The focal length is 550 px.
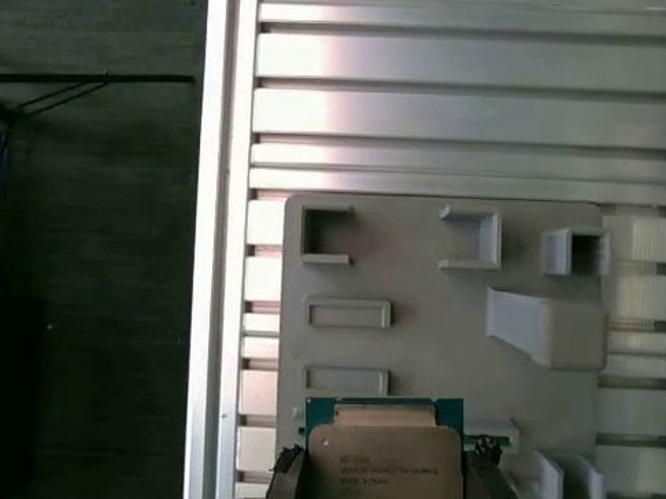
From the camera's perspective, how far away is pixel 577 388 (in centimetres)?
36.2

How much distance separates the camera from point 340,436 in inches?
6.00

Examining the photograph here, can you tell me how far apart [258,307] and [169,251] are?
90.7cm

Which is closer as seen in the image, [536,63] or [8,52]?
[536,63]

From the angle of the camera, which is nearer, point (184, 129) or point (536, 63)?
point (536, 63)

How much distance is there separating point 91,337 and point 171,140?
483 millimetres

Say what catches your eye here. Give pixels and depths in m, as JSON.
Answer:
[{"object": "cpu", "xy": [381, 469], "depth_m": 0.151}, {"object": "grey fixture plate", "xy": [436, 331], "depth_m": 0.368}]

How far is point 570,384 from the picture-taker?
14.25 inches

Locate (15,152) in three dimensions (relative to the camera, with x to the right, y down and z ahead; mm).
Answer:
(-735, -224, 1278)

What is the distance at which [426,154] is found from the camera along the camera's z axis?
1.243 feet

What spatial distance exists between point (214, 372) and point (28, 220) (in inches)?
42.82

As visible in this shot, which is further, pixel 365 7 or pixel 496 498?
pixel 365 7

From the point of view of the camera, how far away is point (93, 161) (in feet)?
4.13

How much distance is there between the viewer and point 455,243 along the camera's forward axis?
1.210ft

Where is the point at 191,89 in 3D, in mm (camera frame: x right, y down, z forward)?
(-321, -362, 1244)

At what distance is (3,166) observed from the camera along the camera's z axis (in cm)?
124.1

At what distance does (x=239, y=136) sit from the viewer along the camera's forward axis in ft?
1.27

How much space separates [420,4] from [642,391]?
1.019 feet
